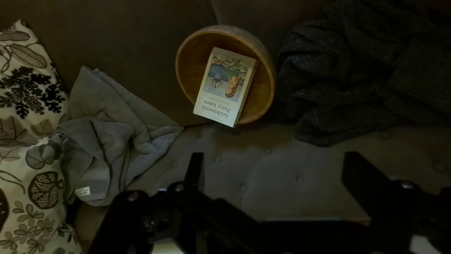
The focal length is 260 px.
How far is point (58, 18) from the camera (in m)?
0.780
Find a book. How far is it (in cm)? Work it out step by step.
Location: (225, 84)
Endpoints: (213, 120), (235, 53)
Size in pixels = sqrt((235 - 213)^2 + (120 - 53)^2) = 71 px
Physical size: about 19.1 cm
Depth = focal length * physical size / size in pixels = 260 * 19.1 / 71 = 69.9 cm
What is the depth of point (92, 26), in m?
0.776
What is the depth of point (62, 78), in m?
0.903
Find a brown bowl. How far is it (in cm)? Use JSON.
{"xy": [192, 63], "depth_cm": 72.3}
